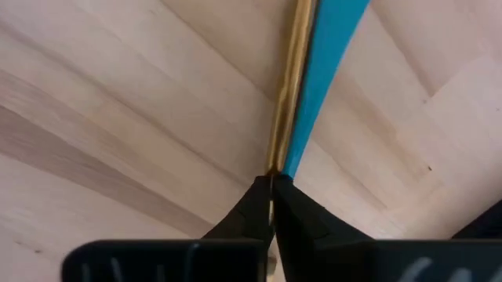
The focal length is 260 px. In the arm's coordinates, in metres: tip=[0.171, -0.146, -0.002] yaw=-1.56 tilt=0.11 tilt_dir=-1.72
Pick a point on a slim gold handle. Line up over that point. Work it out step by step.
Slim gold handle: at (274, 160)
Spot straight below the gripper: (270, 174)
Gap right in the picture ≈ 0.001 m
Gap up in the picture ≈ 0.009 m
Picture right, in the arm's axes = (cos(yaw), sin(yaw)) = (cos(-1.56), sin(-1.56)) = (0.011, -1.000)
Picture up, in the arm's axes = (-sin(yaw), cos(yaw)) = (1.000, 0.011)
Move = gap right × picture right + gap up × picture up = 0.001 × (0.011, -1.000) + 0.009 × (1.000, 0.011) = (0.009, -0.001) m
Target = tip + move = (0.171, -0.146) + (0.009, -0.001) = (0.180, -0.147) m
Distance to move = √(0.009² + (-0.001)²) = 0.009 m
Already lined up (within 0.02 m)? 0.009 < 0.02, so yes
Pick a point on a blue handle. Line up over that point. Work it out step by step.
Blue handle: at (308, 124)
Spot straight below the gripper: (270, 174)
Gap right in the picture ≈ 0.015 m
Gap up in the picture ≈ 0.025 m
Picture right, in the arm's axes = (cos(yaw), sin(yaw)) = (cos(-1.56), sin(-1.56)) = (0.011, -1.000)
Picture up, in the arm's axes = (-sin(yaw), cos(yaw)) = (1.000, 0.011)
Move = gap right × picture right + gap up × picture up = 0.015 × (0.011, -1.000) + 0.025 × (1.000, 0.011) = (0.025, -0.015) m
Target = tip + move = (0.171, -0.146) + (0.025, -0.015) = (0.196, -0.161) m
Distance to move = √(0.025² + (-0.015)²) = 0.029 m
Already lined up (within 0.02 m)? 0.029 ≥ 0.02, so no
